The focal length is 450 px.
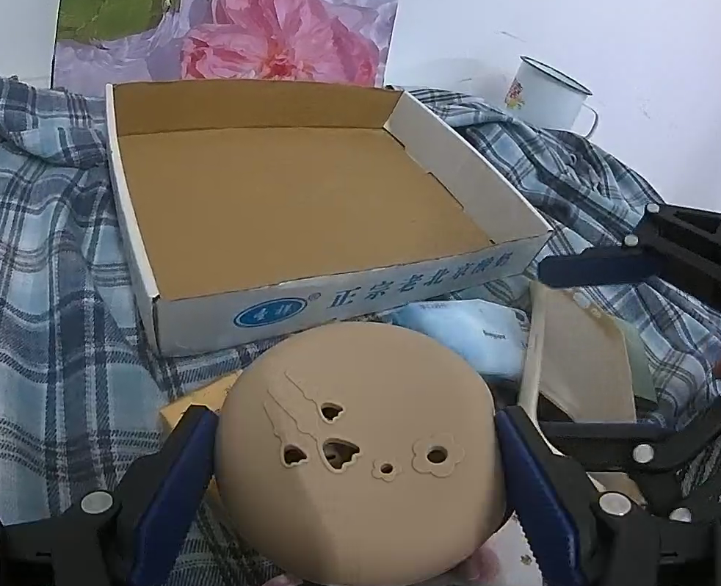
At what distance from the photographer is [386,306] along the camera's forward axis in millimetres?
223

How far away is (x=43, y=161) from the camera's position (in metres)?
0.221

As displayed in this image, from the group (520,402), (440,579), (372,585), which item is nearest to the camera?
(372,585)

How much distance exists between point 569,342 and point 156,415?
0.650 ft

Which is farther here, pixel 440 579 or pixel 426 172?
pixel 426 172

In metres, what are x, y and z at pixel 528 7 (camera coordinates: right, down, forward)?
(0.240, -0.406, 0.517)

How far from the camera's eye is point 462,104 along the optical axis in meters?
0.427

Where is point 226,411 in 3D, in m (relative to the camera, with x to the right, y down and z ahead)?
(-0.035, 0.031, 0.112)

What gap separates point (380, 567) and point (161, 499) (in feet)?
0.158

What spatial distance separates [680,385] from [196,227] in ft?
1.042

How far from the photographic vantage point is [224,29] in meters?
0.312

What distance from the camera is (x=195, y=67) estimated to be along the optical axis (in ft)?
1.047

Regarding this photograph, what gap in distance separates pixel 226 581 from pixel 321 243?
0.178 meters

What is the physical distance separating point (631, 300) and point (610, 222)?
10.4 cm

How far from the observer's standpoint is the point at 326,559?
86 millimetres

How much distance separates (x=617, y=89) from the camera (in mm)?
714

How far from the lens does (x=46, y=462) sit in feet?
0.403

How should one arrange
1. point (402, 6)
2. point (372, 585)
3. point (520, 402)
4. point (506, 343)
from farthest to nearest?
point (402, 6) → point (506, 343) → point (520, 402) → point (372, 585)

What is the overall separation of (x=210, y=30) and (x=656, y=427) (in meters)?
0.389

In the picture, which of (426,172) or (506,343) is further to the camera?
(426,172)

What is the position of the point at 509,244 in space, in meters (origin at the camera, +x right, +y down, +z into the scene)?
(0.083, -0.027, 0.243)

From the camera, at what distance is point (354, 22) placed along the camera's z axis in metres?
0.353

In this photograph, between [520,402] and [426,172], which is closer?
[520,402]
